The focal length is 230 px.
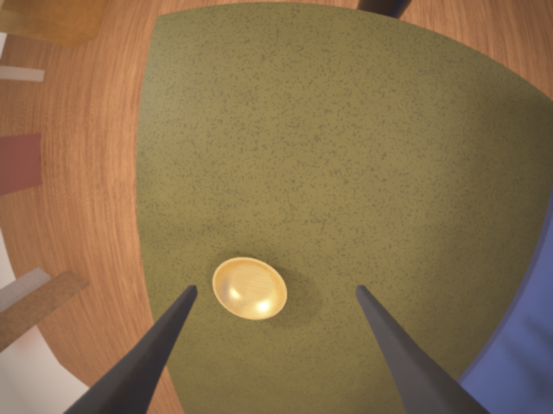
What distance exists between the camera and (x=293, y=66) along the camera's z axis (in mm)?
209

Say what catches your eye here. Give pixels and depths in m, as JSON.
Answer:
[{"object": "bowl", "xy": [249, 288], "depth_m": 0.277}]

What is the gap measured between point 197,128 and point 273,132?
0.086 metres

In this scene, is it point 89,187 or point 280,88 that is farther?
point 89,187

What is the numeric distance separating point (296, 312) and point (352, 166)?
19.4cm

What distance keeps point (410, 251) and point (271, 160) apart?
191 mm

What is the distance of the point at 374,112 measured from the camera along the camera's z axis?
209 mm

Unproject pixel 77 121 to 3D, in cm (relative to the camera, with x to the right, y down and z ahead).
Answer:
(-135.6, -58.5, 110.3)

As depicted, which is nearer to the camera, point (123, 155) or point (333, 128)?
point (333, 128)

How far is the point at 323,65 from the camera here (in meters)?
0.205

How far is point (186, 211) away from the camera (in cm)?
26.8

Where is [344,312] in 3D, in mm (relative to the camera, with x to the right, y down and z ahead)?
(88, 137, 272)

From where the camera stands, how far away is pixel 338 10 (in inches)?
7.23

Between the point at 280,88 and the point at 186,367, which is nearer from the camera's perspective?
the point at 280,88

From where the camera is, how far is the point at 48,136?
1.181 metres

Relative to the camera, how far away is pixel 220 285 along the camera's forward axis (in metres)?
0.268

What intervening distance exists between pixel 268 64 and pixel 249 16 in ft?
0.225

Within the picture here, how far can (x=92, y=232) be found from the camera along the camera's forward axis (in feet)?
4.251
